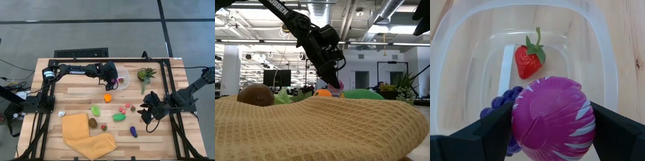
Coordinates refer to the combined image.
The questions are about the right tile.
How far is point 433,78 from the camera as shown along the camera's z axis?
0.464ft

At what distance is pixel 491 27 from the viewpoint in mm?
193

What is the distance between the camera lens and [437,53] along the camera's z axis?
146mm

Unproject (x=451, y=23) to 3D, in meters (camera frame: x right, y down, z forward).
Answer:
(-0.094, -0.062, 0.154)

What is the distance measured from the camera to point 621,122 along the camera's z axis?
70mm

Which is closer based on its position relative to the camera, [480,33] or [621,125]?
[621,125]

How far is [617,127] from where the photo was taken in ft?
0.223

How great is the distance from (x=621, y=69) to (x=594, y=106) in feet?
0.338

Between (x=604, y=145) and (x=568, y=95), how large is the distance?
0.110ft

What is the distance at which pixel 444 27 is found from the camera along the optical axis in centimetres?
15.3

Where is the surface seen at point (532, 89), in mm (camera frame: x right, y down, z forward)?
(-3, 6, 88)

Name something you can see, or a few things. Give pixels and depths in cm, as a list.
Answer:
- tub (456, 58): 18.5 cm
- red strawberry (529, 60): 14.1 cm
- magenta ribbed toy fruit (552, 117): 7.5 cm
- ball (523, 120): 7.9 cm

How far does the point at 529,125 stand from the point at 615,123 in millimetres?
42

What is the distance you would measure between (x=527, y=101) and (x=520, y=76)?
0.079 m

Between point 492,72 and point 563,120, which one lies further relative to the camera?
point 492,72

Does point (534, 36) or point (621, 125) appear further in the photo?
point (534, 36)

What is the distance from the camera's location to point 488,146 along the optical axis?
0.062m

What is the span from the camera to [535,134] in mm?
76
